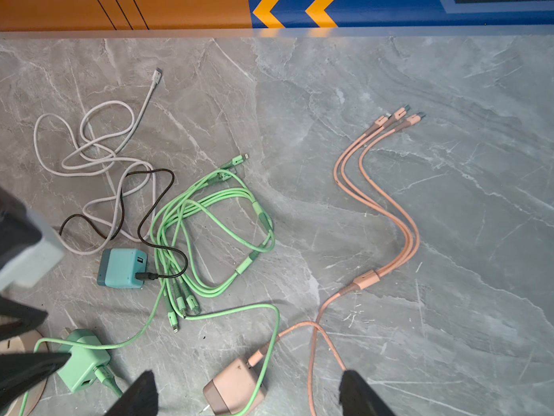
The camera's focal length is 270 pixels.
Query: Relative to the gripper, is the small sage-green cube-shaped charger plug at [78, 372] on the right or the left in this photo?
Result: left
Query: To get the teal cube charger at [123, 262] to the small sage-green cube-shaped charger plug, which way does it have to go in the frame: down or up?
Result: down
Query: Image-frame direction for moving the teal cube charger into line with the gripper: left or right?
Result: right
